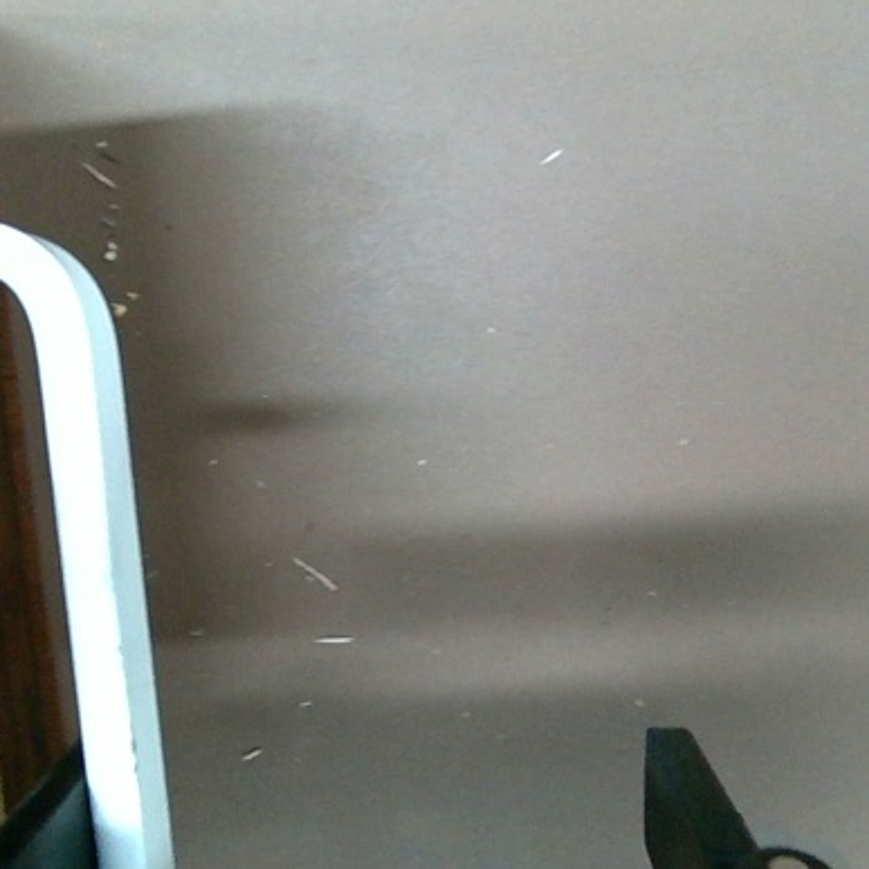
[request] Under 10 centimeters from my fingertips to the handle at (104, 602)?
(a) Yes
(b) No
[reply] a
